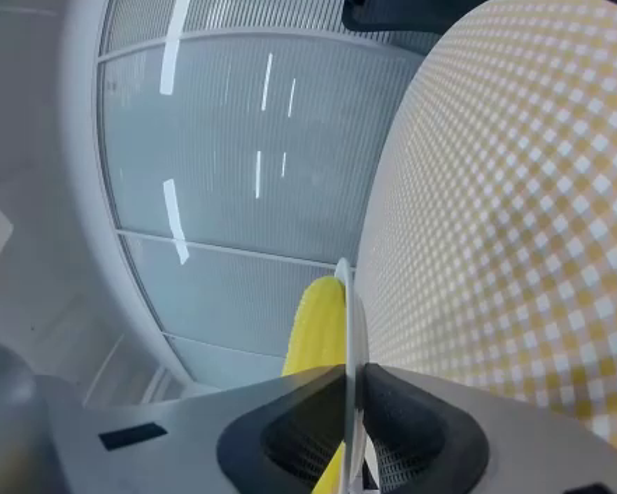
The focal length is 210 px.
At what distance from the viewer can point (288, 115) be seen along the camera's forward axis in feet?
2.853

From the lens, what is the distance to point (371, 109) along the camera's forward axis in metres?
0.796

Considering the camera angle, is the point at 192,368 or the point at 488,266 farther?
the point at 192,368

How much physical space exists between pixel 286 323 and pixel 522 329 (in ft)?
5.136

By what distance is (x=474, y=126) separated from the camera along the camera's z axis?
0.190 m

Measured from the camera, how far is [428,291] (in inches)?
10.24

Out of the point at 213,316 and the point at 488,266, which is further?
the point at 213,316

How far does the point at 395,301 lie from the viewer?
0.387m

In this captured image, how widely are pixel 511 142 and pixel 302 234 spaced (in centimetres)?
104.3

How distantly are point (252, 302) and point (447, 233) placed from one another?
1420 millimetres

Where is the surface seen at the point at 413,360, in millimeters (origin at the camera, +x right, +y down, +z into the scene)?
(150, 170, 262)

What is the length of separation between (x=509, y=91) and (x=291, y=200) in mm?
981

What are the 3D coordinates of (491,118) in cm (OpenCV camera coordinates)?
(19.1, -14.9, 15.9)

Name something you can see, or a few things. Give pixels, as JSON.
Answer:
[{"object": "plate", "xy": [353, 326]}, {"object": "corn", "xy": [316, 326]}]

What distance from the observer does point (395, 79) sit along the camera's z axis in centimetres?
71.1

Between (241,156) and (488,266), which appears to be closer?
(488,266)

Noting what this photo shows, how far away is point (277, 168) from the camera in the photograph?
0.998 m

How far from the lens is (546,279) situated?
8.6cm
